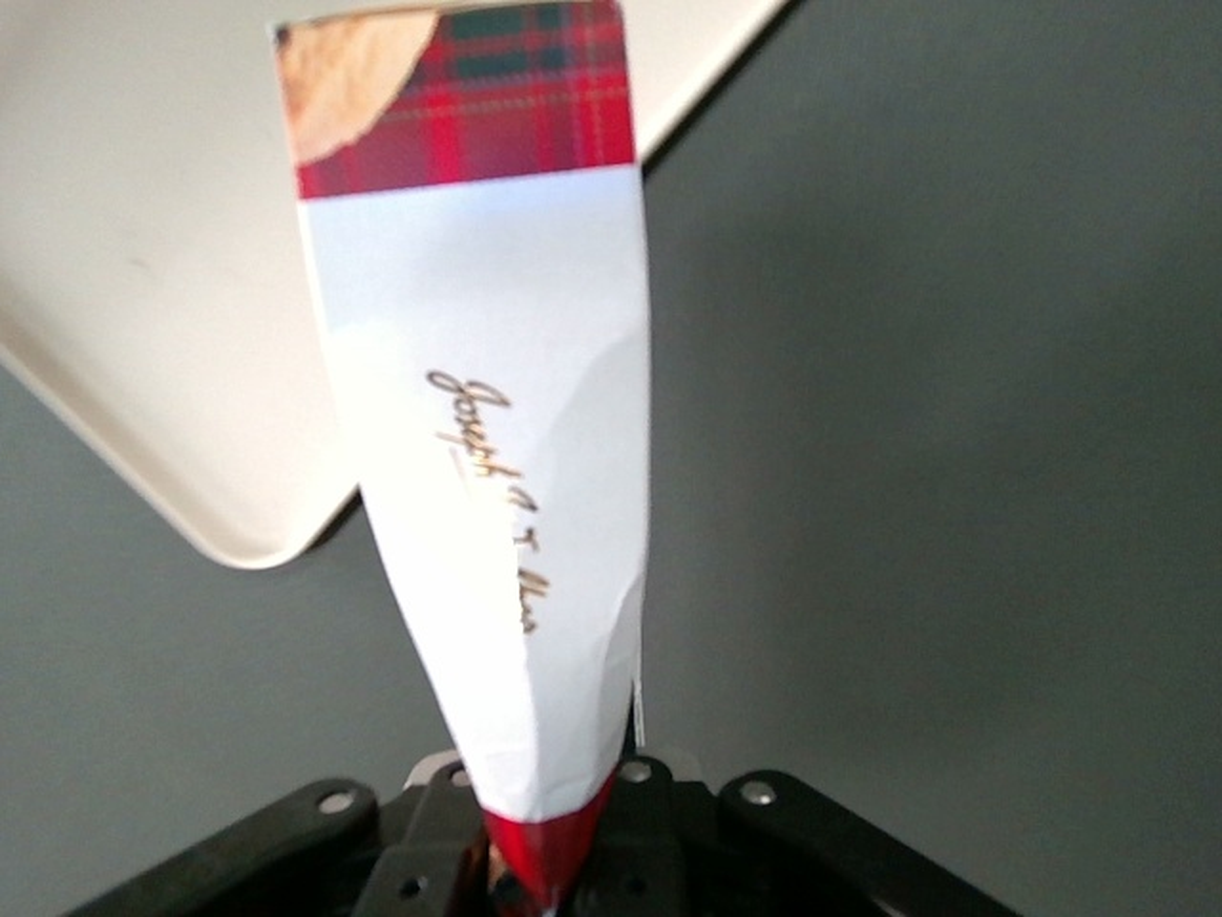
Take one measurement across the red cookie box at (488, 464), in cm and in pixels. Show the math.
True size ~ 3.3 cm
Endpoints: (362, 478), (649, 447)
Apparent size = sqrt((649 - 362)**2 + (478 - 447)**2) = 289 px
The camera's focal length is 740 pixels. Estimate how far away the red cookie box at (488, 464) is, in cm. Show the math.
Distance = focal length * true size / apparent size = 740 * 3.3 / 289 = 8.4 cm
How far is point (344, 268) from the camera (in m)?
0.080
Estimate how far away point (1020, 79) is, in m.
0.237
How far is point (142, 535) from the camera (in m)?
0.304
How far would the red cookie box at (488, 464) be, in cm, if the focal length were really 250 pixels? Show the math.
Distance = focal length * true size / apparent size = 250 * 3.3 / 289 = 2.9 cm
